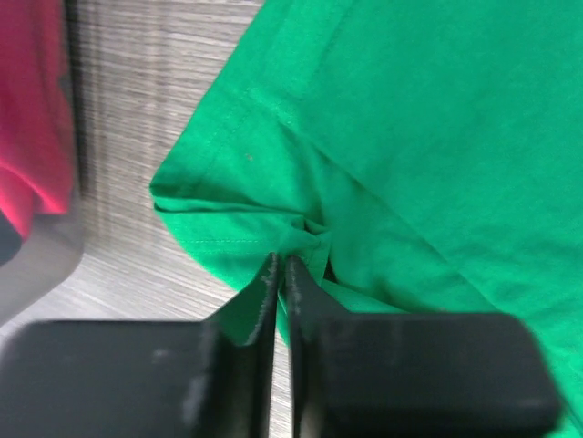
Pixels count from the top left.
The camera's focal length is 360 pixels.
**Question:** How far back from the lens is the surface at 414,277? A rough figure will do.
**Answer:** 149 millimeters

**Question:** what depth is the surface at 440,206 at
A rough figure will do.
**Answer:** 136 millimeters

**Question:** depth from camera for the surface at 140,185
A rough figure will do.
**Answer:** 200 millimeters

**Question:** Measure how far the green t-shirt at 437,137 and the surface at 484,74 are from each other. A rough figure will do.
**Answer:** 24 millimeters

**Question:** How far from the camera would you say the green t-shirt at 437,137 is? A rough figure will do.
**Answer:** 130 millimeters

